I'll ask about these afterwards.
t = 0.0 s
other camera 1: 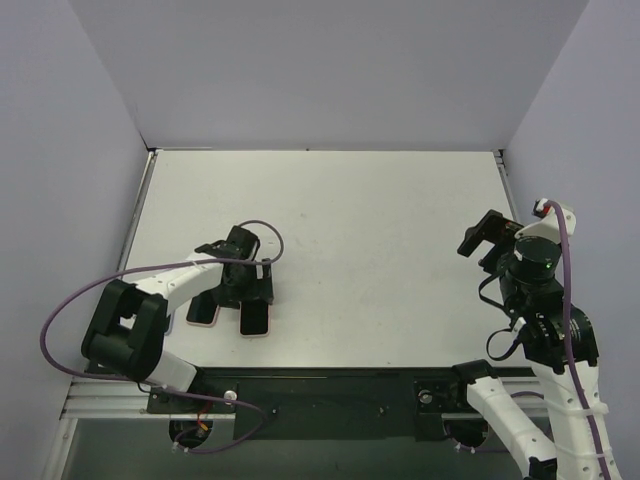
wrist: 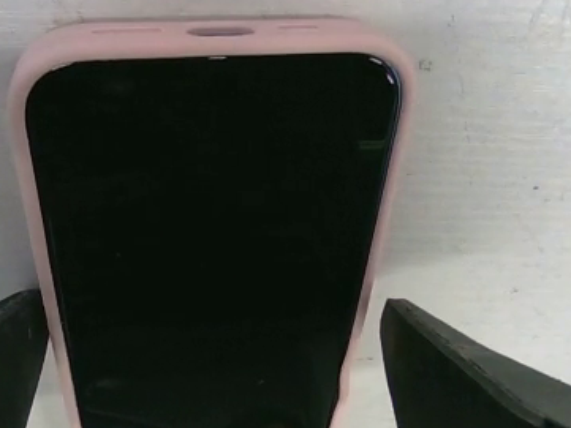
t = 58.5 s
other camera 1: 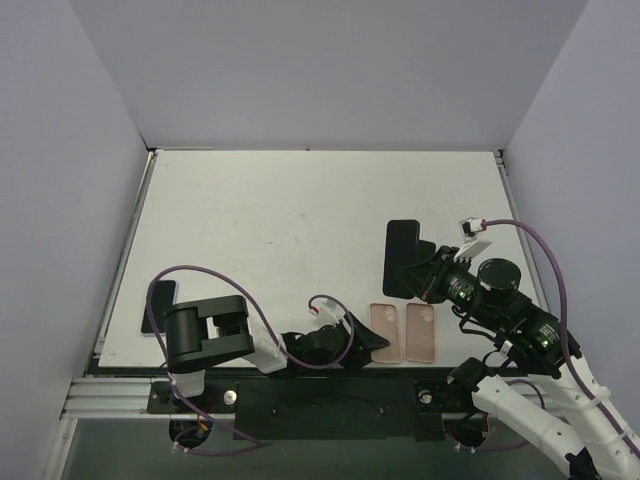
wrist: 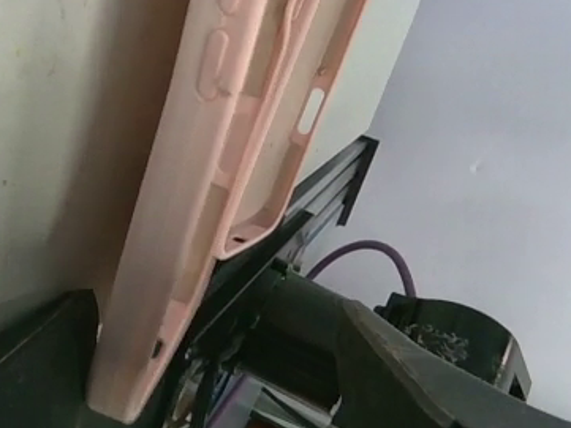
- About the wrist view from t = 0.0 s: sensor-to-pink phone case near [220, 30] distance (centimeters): 11
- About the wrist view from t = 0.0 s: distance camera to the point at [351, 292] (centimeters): 15
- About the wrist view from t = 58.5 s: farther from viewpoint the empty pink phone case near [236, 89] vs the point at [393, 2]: point at [393, 2]
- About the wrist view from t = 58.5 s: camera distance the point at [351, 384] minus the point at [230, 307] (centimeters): -15
